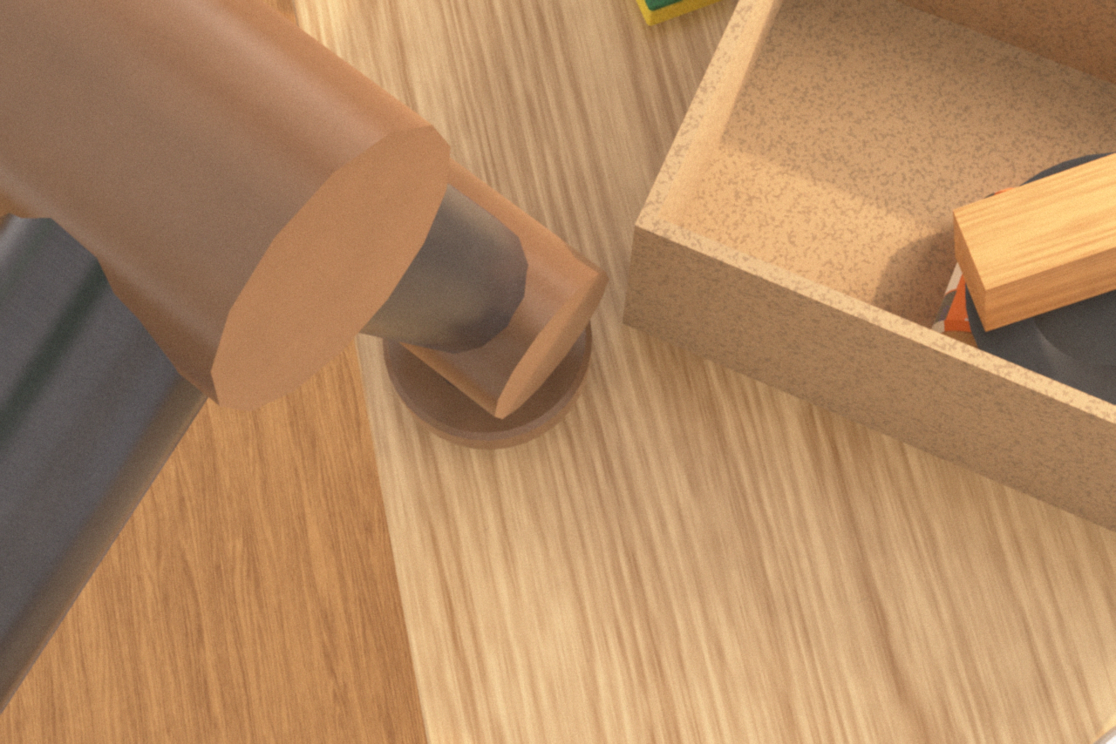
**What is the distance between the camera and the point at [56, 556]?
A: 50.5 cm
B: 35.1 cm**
B

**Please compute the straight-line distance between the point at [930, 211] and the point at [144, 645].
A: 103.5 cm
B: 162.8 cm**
A

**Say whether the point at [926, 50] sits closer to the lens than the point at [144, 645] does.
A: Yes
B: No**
A

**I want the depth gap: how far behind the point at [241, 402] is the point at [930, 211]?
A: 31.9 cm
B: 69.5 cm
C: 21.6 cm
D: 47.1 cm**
D

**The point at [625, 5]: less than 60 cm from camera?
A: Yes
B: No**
B

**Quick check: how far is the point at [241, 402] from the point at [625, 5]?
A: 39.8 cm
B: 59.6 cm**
B

